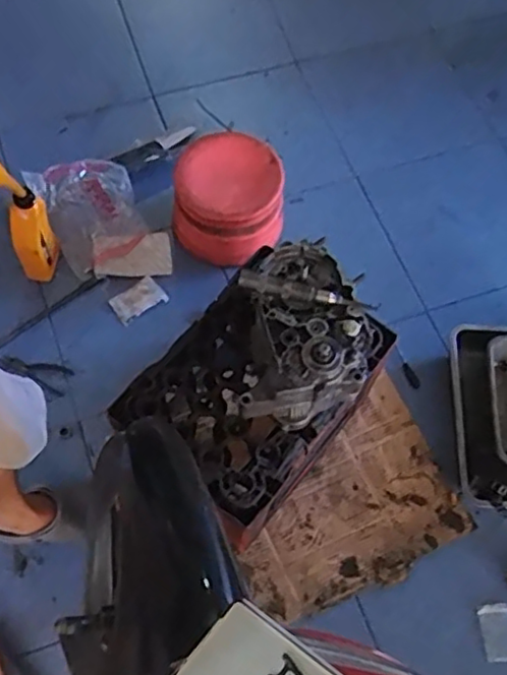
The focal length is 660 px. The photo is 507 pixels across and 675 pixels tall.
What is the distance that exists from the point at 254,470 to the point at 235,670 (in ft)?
2.182

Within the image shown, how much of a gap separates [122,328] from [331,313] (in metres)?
0.639

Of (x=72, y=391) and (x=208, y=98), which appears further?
(x=208, y=98)

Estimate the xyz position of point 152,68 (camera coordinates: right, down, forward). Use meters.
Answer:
(-0.296, -0.778, 1.983)

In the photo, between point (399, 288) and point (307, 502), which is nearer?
point (307, 502)

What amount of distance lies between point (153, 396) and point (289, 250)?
1.118 ft

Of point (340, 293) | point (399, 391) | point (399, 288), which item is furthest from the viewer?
point (399, 288)

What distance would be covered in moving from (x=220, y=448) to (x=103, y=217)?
29.45 inches

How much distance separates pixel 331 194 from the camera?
176.8 centimetres

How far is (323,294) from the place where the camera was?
41.25 inches

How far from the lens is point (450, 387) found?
1.428 metres

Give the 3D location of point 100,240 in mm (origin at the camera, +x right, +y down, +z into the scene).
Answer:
(-368, -229, 1593)

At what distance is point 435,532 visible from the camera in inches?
50.80

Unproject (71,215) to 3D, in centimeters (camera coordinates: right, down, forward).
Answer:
(-43.5, -28.9, 159.2)

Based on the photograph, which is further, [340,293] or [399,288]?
[399,288]

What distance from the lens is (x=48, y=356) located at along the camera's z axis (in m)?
1.478

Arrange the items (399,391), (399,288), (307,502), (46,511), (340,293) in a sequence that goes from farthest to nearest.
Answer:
(399,288) → (399,391) → (307,502) → (46,511) → (340,293)

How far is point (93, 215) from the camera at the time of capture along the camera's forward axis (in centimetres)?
159.9

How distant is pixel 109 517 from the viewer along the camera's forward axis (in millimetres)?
1101

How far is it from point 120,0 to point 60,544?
166.9cm

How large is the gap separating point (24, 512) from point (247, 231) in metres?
0.761

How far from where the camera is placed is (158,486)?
783mm

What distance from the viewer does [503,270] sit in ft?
5.171
